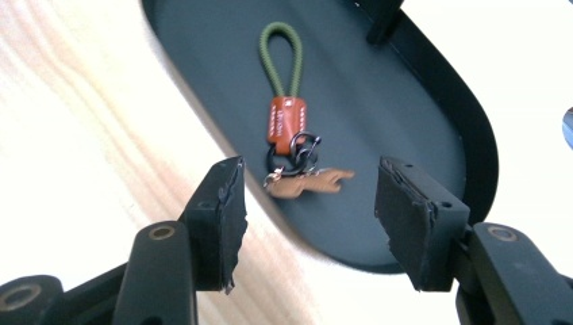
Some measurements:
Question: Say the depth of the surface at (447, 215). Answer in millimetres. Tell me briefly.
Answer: Estimated at 71 mm.

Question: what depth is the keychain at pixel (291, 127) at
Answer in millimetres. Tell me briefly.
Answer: Around 203 mm.

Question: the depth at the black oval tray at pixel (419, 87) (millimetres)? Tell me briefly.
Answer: That's 226 mm.

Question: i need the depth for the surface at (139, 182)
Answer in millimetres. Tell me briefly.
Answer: About 198 mm from the camera.

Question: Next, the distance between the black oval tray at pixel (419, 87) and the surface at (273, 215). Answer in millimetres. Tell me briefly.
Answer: Best guess: 149 mm.

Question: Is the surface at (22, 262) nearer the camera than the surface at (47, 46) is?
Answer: Yes.

